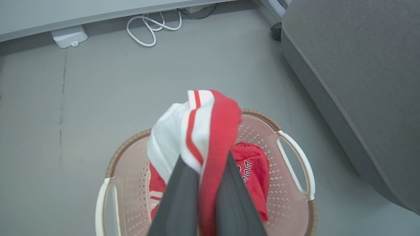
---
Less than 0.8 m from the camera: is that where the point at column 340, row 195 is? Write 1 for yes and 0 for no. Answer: 1
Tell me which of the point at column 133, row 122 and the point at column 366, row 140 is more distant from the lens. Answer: It would be the point at column 133, row 122.
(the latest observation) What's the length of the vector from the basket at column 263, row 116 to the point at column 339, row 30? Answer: Roughly 0.245 m in a straight line.
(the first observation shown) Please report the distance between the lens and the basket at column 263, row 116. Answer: The camera is 0.284 m from the basket at column 263, row 116.
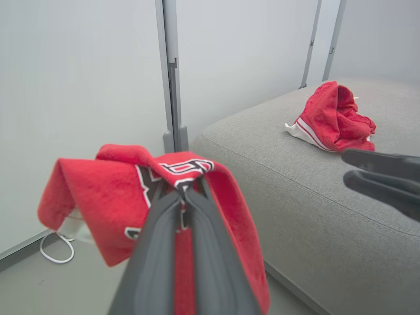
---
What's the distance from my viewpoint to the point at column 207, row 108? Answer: 0.935 m.
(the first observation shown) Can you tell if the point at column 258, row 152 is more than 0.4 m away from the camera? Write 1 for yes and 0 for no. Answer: 0
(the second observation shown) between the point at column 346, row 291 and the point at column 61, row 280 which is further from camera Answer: The point at column 61, row 280, by depth.
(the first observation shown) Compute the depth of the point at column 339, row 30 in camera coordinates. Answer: It's about 0.313 m away.
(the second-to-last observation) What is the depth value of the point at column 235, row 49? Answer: Its depth is about 0.563 m.
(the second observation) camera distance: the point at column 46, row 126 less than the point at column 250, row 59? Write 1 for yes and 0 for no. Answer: 1
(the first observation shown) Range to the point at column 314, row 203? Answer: I'd estimate 0.229 m.
